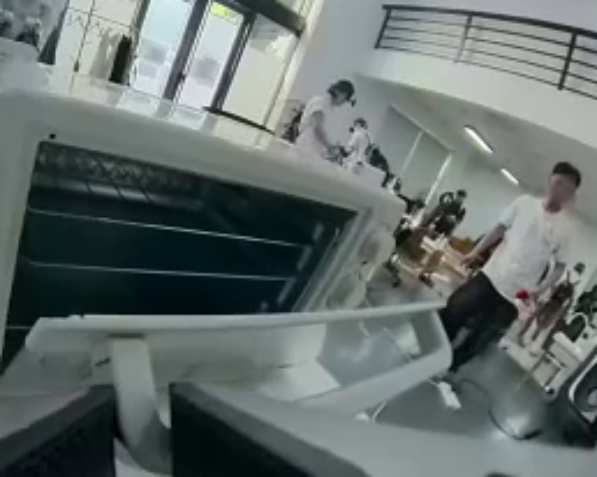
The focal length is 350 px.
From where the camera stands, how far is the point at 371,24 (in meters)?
5.560

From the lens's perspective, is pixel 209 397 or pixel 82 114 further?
pixel 82 114

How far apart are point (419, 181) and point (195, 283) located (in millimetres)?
7257

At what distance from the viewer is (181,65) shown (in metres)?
4.465

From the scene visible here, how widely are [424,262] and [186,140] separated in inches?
202.37

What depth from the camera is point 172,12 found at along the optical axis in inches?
158.10

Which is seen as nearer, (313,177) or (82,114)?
(82,114)

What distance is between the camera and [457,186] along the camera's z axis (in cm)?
713.7

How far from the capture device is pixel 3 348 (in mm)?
191

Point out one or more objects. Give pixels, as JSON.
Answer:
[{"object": "door handle", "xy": [135, 390]}]

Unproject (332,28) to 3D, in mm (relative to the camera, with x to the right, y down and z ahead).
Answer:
(727, -3183, 5180)

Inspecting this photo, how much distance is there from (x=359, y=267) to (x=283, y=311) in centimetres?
10.4

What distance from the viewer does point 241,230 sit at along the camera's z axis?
327 mm

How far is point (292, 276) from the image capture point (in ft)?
1.405

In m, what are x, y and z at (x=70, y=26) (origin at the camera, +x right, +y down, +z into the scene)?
(-2.517, -2.636, 3.108)

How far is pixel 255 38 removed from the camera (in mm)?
4893

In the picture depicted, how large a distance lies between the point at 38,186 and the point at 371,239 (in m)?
0.343

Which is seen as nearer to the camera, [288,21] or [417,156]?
[288,21]
